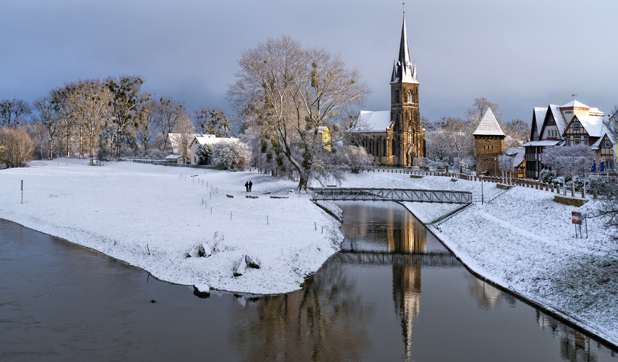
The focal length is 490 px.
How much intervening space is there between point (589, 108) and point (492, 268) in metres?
42.6

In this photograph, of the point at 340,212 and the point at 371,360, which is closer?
the point at 371,360

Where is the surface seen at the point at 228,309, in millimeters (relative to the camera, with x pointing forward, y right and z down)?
(21562, -3563, 5652)

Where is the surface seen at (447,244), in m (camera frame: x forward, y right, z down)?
(36.06, 10.20, 4.71)

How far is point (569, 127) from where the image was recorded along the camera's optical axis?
55.9m

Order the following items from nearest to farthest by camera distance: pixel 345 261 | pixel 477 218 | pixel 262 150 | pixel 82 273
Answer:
pixel 82 273
pixel 345 261
pixel 477 218
pixel 262 150

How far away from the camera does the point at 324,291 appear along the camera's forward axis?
24.7m

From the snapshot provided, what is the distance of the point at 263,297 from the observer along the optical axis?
23.3 m

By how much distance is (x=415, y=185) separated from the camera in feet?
226

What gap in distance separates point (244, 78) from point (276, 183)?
20.7 meters

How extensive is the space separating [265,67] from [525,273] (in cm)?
2628

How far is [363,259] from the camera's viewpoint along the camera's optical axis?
31.7 metres

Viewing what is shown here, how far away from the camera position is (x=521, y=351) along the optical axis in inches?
700

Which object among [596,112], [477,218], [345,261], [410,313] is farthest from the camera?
[596,112]

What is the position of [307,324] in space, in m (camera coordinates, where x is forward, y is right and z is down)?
(20.02, -0.04, 5.88)

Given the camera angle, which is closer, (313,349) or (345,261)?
(313,349)

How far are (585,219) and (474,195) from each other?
20.9m

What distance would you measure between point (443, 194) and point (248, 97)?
64.2 feet

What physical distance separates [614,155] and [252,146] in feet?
134

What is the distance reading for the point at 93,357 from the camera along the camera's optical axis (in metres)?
16.6

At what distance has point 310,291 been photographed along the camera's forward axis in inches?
966

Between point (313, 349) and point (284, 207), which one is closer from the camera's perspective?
point (313, 349)

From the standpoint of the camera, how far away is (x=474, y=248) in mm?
33000
